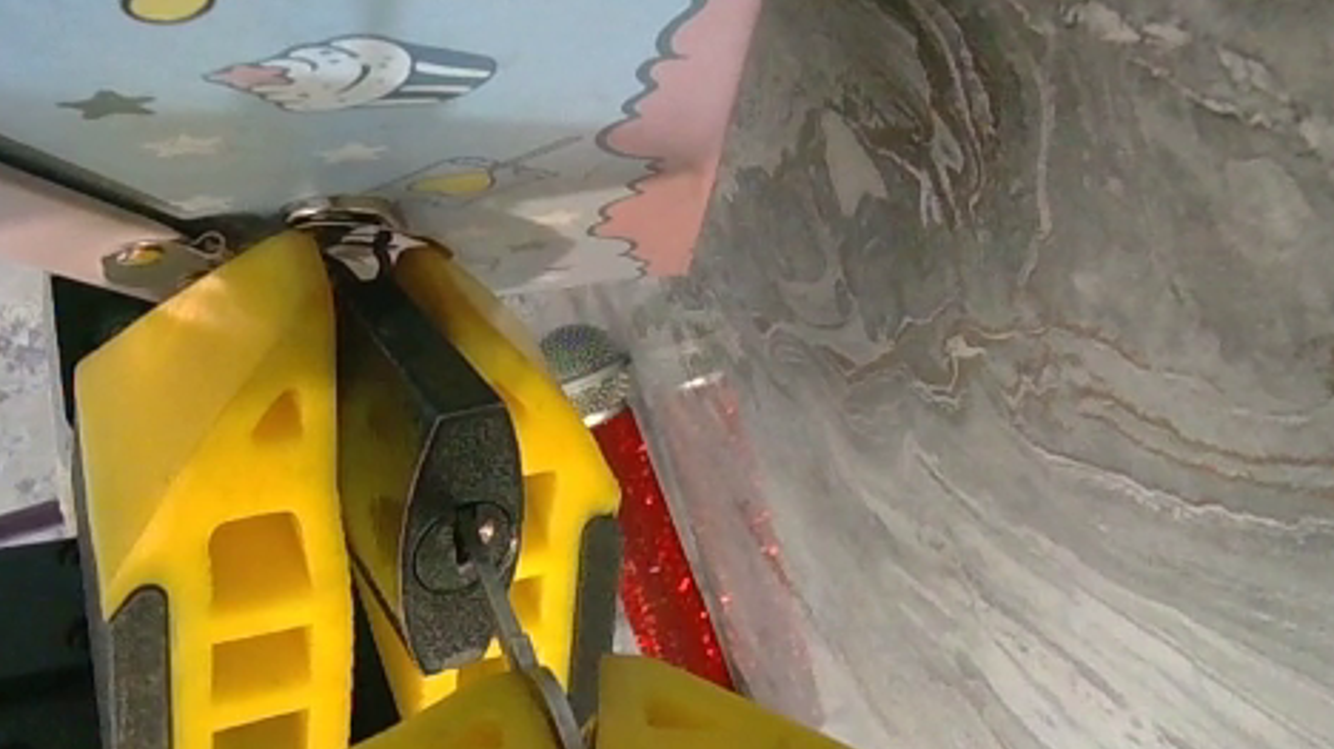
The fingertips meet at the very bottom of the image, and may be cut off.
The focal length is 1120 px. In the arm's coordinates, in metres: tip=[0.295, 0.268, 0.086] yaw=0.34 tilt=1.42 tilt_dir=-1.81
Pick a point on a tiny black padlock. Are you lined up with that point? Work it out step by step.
Tiny black padlock: pixel (460, 491)
Spot straight below the gripper: (1332, 482)
Gap right in the image ≈ -0.021 m
Gap up in the image ≈ -0.013 m
Image right, in the arm's axes = (cos(yaw), sin(yaw)) = (cos(0.34), sin(0.34)) = (0.943, 0.333)
Image up, in the arm's axes = (-sin(yaw), cos(yaw)) = (-0.333, 0.943)
Move = gap right × image right + gap up × image up = -0.021 × (0.943, 0.333) + (-0.013) × (-0.333, 0.943) = (-0.015, -0.019) m
New position = tip + move = (0.295, 0.268) + (-0.015, -0.019) = (0.280, 0.249) m
Distance to move = √((-0.015)² + (-0.019)²) = 0.024 m
Lined up (within 0.02 m)? 0.024 ≥ 0.02, so no
